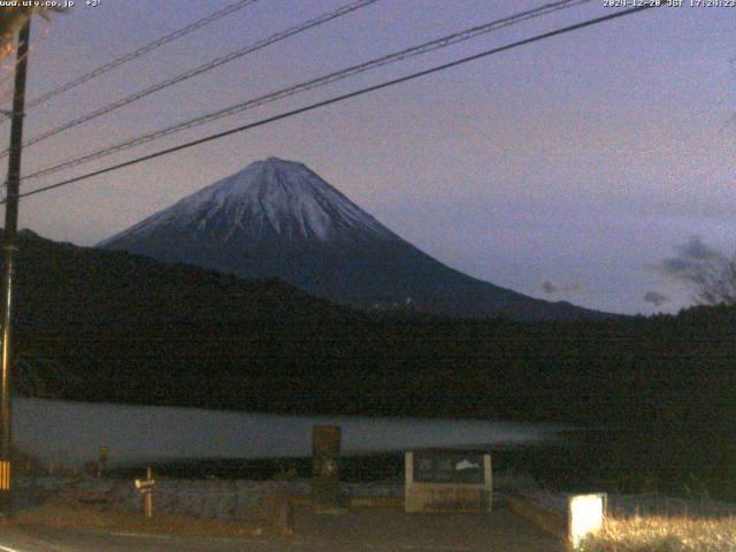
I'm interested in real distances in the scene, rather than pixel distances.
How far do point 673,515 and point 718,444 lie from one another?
21647 mm

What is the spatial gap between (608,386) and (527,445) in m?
13.7

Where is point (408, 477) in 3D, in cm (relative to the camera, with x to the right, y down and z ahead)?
(65, 322, 1627)

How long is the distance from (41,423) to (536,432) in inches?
760

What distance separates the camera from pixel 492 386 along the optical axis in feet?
171

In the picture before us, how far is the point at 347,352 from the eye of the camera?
2307 inches

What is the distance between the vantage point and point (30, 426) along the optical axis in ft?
121

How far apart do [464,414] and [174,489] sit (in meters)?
28.4

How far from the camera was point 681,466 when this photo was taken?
31.5 metres

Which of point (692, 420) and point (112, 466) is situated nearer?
point (112, 466)

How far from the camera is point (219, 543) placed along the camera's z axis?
13461mm

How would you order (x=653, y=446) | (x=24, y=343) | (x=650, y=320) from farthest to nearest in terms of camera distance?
(x=650, y=320) → (x=24, y=343) → (x=653, y=446)

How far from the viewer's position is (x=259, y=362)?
56219mm

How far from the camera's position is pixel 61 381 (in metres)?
44.3

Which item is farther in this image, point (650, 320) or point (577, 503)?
point (650, 320)

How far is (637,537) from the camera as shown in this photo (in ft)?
34.8

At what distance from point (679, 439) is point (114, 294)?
3476 centimetres

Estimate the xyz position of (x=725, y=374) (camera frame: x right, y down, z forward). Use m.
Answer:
(16.21, 4.46, 46.31)

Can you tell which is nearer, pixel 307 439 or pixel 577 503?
pixel 577 503

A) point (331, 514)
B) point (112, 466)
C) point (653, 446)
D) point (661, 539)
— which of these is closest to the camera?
point (661, 539)

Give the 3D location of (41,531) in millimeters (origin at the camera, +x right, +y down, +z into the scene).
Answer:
(-4578, 3593, 14328)

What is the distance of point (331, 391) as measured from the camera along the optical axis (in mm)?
51969

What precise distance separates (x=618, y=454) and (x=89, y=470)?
58.2 ft
